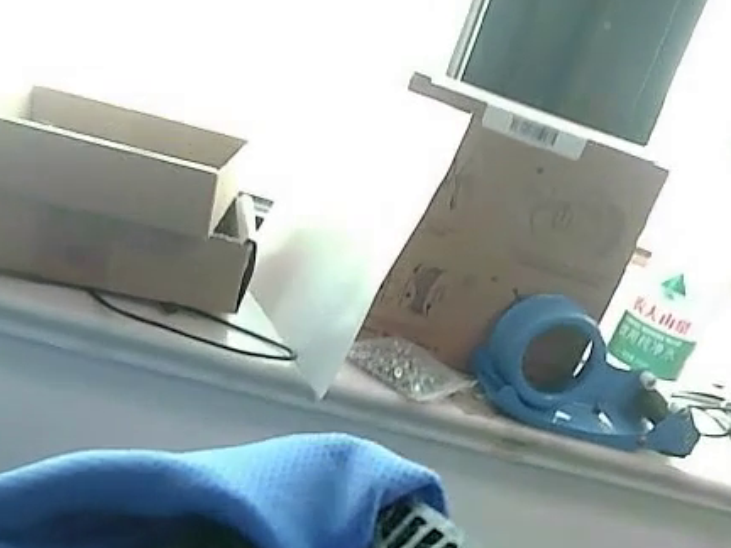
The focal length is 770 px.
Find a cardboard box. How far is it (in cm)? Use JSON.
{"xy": [88, 180], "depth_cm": 42.8}
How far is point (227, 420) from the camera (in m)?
0.50
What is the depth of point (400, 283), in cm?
60.8
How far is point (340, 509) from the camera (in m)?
0.11
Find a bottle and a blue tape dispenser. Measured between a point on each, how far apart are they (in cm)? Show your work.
Bottle: at (665, 335), depth ≈ 63.6 cm
Blue tape dispenser: at (577, 372), depth ≈ 62.5 cm
Difference across the image ≈ 8.1 cm
Depth difference = 63.6 - 62.5 = 1.1 cm
Distance = sqrt(difference across the image^2 + depth difference^2) = sqrt(8.1^2 + 1.1^2) = 8.2 cm
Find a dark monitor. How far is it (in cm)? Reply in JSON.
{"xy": [594, 34], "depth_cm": 74.3}
